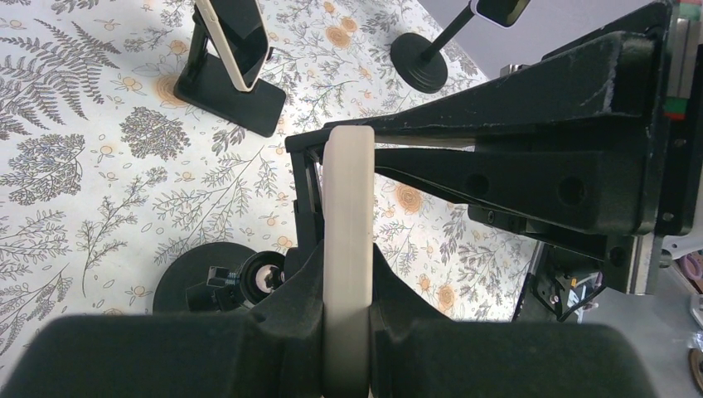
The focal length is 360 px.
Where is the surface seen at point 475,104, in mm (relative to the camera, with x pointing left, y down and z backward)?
(-43, -35, -126)

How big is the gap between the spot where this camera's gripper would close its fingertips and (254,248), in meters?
0.24

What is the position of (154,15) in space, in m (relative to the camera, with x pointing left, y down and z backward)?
(0.226, -0.213, -0.400)

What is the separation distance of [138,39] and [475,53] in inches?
23.52

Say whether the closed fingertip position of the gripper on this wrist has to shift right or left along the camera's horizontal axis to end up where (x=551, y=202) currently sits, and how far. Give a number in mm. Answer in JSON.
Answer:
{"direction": "right", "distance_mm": 60}

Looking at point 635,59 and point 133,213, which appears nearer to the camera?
point 635,59

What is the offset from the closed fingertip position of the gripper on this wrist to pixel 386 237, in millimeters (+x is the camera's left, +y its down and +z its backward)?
(-45, 26, -307)

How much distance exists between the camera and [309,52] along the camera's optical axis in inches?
19.60

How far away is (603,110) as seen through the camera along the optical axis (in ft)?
0.30

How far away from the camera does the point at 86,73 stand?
344 millimetres

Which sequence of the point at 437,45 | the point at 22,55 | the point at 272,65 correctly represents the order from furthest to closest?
the point at 437,45 → the point at 272,65 → the point at 22,55

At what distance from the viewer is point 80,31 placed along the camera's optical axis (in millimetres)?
355

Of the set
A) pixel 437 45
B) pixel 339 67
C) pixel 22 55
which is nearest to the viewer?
pixel 22 55

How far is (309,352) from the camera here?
64mm

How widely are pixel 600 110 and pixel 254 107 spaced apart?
1.253ft

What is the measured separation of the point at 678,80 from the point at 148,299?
14.14 inches

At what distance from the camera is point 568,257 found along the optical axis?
580mm

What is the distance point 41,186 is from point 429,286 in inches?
16.45

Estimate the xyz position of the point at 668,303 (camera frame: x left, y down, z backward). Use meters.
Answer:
(-0.687, 0.219, -0.768)

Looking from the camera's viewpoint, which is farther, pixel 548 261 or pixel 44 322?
pixel 548 261

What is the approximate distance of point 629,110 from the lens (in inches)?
3.60

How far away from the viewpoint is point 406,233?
1.553 ft

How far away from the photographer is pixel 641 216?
9.3 centimetres

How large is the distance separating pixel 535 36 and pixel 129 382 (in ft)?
2.72

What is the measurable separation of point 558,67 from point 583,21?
70.2 centimetres

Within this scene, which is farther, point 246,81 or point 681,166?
point 246,81

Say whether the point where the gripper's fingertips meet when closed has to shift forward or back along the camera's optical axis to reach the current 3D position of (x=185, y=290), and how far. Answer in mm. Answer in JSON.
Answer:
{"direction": "forward", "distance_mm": 162}
